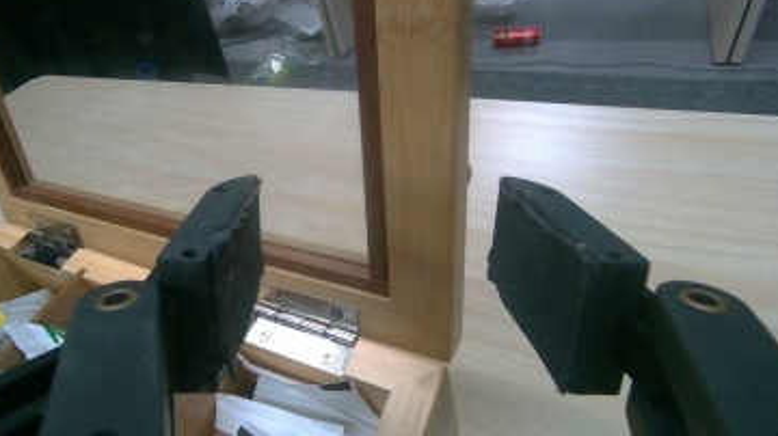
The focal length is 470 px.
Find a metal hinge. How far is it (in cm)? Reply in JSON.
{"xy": [305, 329], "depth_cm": 14.9}
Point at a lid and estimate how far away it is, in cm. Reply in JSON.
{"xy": [106, 145], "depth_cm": 19.0}
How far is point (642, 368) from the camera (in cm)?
6.5
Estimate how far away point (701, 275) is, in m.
0.208
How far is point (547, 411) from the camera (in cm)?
18.2
